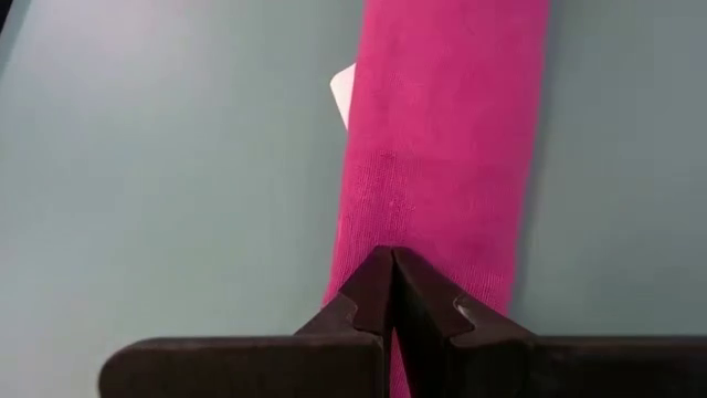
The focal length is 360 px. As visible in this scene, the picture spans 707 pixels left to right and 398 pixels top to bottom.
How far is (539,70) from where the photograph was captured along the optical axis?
139mm

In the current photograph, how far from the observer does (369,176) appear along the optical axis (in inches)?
5.09

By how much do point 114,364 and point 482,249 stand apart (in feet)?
0.38

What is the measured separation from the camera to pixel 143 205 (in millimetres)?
200

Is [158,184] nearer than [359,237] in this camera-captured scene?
No

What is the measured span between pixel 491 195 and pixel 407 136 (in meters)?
0.04

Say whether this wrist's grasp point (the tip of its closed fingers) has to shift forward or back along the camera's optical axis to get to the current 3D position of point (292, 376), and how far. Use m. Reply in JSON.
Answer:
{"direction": "back", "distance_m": 0.073}

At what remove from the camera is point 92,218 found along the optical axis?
21.3 cm

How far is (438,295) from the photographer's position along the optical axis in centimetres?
7.3

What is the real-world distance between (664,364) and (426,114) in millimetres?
110

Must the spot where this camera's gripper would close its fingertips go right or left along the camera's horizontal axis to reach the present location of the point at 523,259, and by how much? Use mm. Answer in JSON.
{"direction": "right", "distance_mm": 50}

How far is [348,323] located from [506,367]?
0.095ft

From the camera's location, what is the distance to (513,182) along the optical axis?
0.13 m

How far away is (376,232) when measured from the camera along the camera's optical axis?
12.5 cm

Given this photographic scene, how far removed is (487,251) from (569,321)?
0.03 metres

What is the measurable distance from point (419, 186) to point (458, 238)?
0.91 inches

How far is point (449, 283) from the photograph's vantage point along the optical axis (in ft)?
0.26

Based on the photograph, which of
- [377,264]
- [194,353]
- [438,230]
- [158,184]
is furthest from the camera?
[158,184]

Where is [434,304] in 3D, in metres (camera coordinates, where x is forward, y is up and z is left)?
(0.069, -0.020, -0.015)

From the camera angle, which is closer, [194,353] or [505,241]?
[194,353]

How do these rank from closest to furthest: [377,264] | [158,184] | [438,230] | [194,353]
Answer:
[194,353] → [377,264] → [438,230] → [158,184]

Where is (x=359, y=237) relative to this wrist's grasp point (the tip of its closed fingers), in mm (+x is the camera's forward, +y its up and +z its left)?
(15, 7, 9)

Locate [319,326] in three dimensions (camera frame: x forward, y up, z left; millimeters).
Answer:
(61, -22, 6)

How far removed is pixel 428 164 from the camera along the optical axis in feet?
0.43

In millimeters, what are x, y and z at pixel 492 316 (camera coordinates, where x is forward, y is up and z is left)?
(64, -21, -24)

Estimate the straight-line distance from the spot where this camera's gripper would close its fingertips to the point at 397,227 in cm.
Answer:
1.9

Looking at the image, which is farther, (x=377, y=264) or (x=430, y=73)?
(x=430, y=73)
